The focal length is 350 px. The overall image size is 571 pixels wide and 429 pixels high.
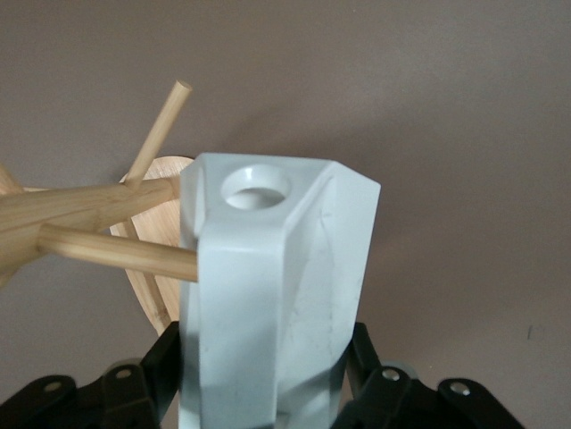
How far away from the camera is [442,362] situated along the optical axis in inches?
17.37

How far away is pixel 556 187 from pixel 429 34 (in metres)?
0.25

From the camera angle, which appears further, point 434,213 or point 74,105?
point 434,213

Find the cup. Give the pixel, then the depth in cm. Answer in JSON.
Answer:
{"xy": [267, 294], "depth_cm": 10.5}

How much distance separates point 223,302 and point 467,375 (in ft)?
1.53

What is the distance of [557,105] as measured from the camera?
419mm

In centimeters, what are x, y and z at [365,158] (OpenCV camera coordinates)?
(8.7, -6.7, 39.1)

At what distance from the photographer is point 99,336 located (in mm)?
372

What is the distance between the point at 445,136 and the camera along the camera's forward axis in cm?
40.2

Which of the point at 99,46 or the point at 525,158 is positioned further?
the point at 525,158

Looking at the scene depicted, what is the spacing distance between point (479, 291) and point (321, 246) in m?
0.38

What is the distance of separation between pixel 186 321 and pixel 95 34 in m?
0.33

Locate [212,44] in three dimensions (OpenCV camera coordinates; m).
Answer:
(-0.077, -0.178, 0.351)

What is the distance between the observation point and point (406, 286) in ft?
1.38

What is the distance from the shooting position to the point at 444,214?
1.362 ft

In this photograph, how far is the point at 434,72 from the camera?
390mm

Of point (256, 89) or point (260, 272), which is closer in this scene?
point (260, 272)

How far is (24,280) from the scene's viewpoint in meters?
0.35
